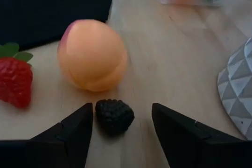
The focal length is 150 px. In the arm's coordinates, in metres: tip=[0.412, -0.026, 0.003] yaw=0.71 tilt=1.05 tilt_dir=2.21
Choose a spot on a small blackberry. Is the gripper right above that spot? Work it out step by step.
Small blackberry: at (114, 115)
Going straight down, the gripper lands at: (123, 111)
Gap right in the image ≈ -0.008 m
Gap up in the image ≈ -0.010 m
Image right, in the arm's axes = (cos(yaw), sin(yaw)) = (cos(0.71), sin(0.71)) = (0.758, 0.652)
Image up, in the arm's axes = (-sin(yaw), cos(yaw)) = (-0.652, 0.758)
Move = gap right × image right + gap up × image up = -0.008 × (0.758, 0.652) + (-0.010) × (-0.652, 0.758) = (0.000, -0.013) m
Target = tip + move = (0.412, -0.026) + (0.000, -0.013) = (0.412, -0.039) m
Length of the move = √(0.000² + (-0.013)²) = 0.013 m
Lined up (within 0.02 m)? 0.013 < 0.02, so yes
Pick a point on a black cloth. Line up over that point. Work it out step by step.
Black cloth: at (30, 19)
Going straight down, the gripper lands at: (123, 111)
Gap right in the image ≈ -0.098 m
Gap up in the image ≈ 0.105 m
Image right, in the arm's axes = (cos(yaw), sin(yaw)) = (cos(0.71), sin(0.71)) = (0.758, 0.652)
Image up, in the arm's axes = (-sin(yaw), cos(yaw)) = (-0.652, 0.758)
Move = gap right × image right + gap up × image up = -0.098 × (0.758, 0.652) + 0.105 × (-0.652, 0.758) = (-0.143, 0.016) m
Target = tip + move = (0.412, -0.026) + (-0.143, 0.016) = (0.269, -0.010) m
Length of the move = √((-0.143)² + 0.016²) = 0.144 m
Lined up to begin with (within 0.02 m)? 0.144 ≥ 0.02, so no
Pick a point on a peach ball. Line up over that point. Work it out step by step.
Peach ball: at (92, 54)
Going straight down, the gripper lands at: (123, 111)
Gap right in the image ≈ -0.025 m
Gap up in the image ≈ 0.017 m
Image right, in the arm's axes = (cos(yaw), sin(yaw)) = (cos(0.71), sin(0.71)) = (0.758, 0.652)
Image up, in the arm's axes = (-sin(yaw), cos(yaw)) = (-0.652, 0.758)
Move = gap right × image right + gap up × image up = -0.025 × (0.758, 0.652) + 0.017 × (-0.652, 0.758) = (-0.030, -0.003) m
Target = tip + move = (0.412, -0.026) + (-0.030, -0.003) = (0.382, -0.029) m
Length of the move = √((-0.030)² + (-0.003)²) = 0.030 m
Lined up to begin with (within 0.02 m)? 0.030 ≥ 0.02, so no
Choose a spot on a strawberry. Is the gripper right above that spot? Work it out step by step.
Strawberry: at (4, 80)
Going straight down, the gripper lands at: (123, 111)
Gap right in the image ≈ -0.079 m
Gap up in the image ≈ 0.007 m
Image right, in the arm's axes = (cos(yaw), sin(yaw)) = (cos(0.71), sin(0.71)) = (0.758, 0.652)
Image up, in the arm's axes = (-sin(yaw), cos(yaw)) = (-0.652, 0.758)
Move = gap right × image right + gap up × image up = -0.079 × (0.758, 0.652) + 0.007 × (-0.652, 0.758) = (-0.064, -0.046) m
Target = tip + move = (0.412, -0.026) + (-0.064, -0.046) = (0.348, -0.072) m
Length of the move = √((-0.064)² + (-0.046)²) = 0.079 m
Lined up (within 0.02 m)? 0.079 ≥ 0.02, so no
